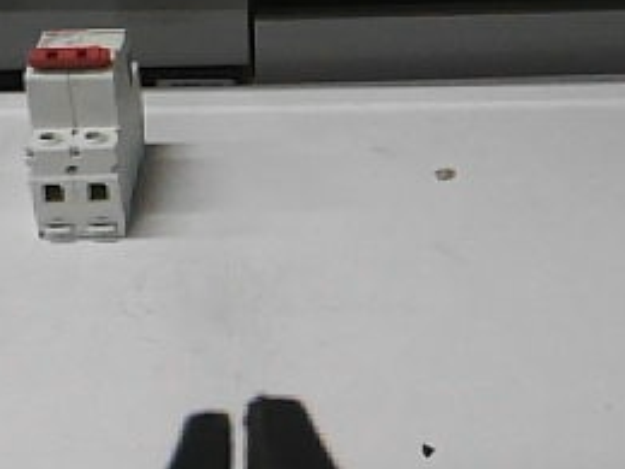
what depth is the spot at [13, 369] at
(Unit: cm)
The distance between the camera and the spot at [13, 369] comes out to 40.3 centimeters.
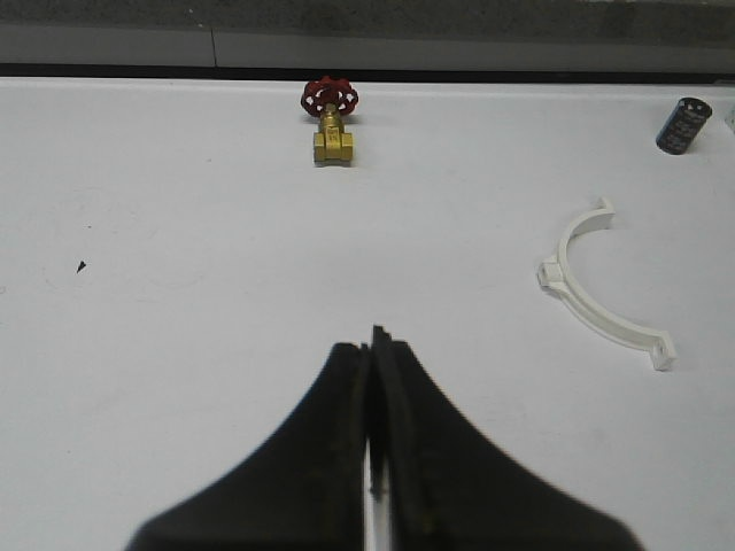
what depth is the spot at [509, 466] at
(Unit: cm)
The distance between the camera and the spot at [509, 466] comes out to 7.4 centimeters.
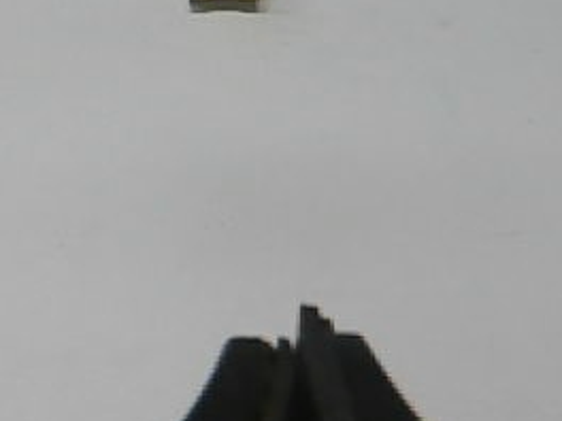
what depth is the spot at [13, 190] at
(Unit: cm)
The distance between the camera and the spot at [13, 190] comes out to 42.0 centimeters.
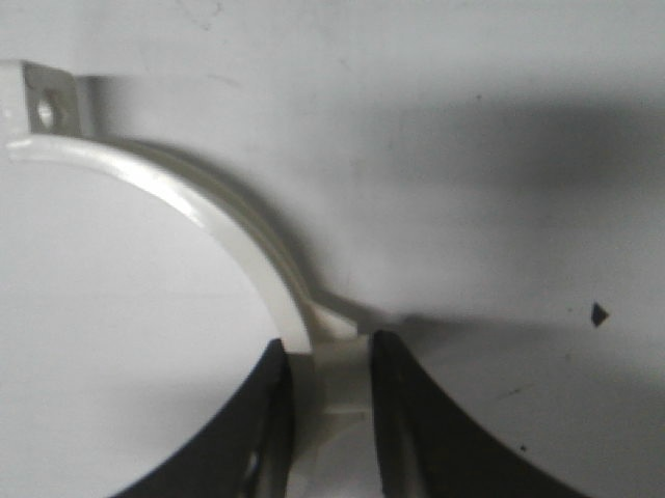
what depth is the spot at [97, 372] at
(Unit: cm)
The distance between the camera and the spot at [97, 372] comes out to 14.3 centimeters.
